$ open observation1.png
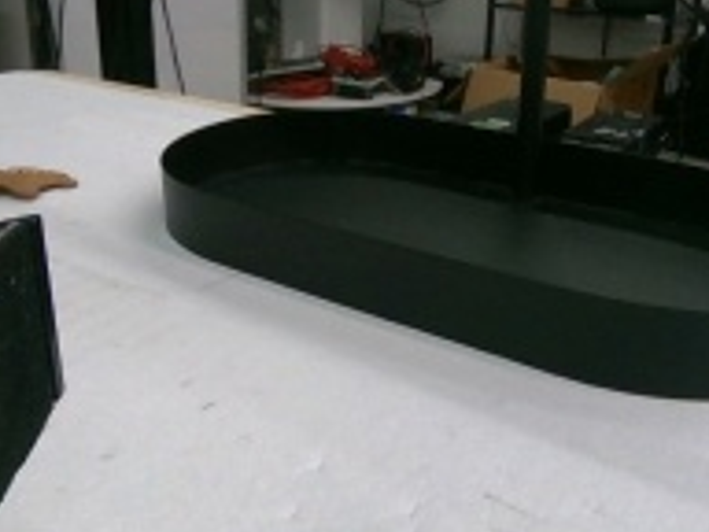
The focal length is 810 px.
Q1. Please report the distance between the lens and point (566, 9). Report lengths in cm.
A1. 301.4 centimetres

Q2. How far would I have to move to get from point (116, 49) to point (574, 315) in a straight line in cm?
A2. 140.5 centimetres

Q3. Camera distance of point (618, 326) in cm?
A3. 24.0 centimetres

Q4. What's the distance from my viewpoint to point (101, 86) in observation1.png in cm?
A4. 65.7 centimetres

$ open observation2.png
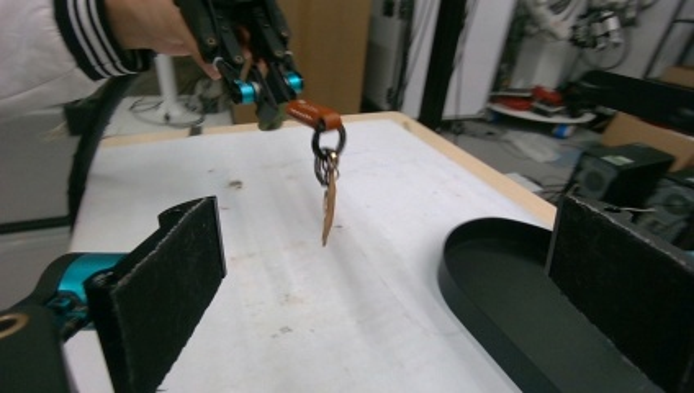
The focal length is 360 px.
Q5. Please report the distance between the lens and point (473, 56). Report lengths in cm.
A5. 232.2 centimetres

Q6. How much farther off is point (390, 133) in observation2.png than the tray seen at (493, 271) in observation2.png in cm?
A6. 30.4 centimetres

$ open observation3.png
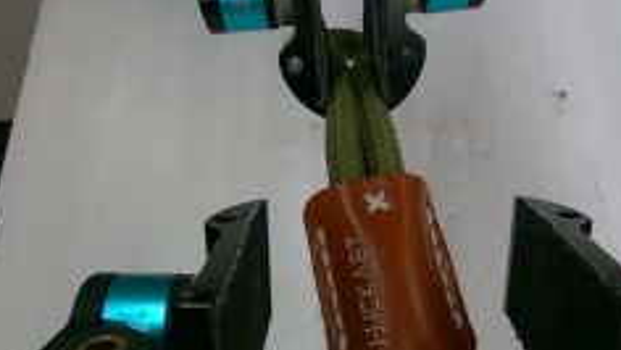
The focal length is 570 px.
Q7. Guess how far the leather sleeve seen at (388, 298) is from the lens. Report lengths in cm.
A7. 8.7 centimetres

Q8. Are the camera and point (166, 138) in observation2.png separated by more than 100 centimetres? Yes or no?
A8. No

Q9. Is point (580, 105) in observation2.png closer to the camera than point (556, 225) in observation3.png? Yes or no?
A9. No

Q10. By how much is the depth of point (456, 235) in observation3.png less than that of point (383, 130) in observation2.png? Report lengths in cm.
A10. 43.1 centimetres

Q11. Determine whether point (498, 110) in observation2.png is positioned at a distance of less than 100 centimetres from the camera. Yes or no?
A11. No

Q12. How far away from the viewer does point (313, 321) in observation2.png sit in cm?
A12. 28.9 centimetres

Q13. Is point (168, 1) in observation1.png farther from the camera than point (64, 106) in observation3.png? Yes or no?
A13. Yes

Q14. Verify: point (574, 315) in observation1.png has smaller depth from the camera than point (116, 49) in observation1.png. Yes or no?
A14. Yes

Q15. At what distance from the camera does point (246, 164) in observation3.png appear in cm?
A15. 25.7 centimetres

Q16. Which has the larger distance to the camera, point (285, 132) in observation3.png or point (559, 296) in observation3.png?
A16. Point (285, 132) in observation3.png

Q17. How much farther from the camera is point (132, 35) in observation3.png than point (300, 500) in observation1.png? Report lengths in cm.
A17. 9.6 centimetres

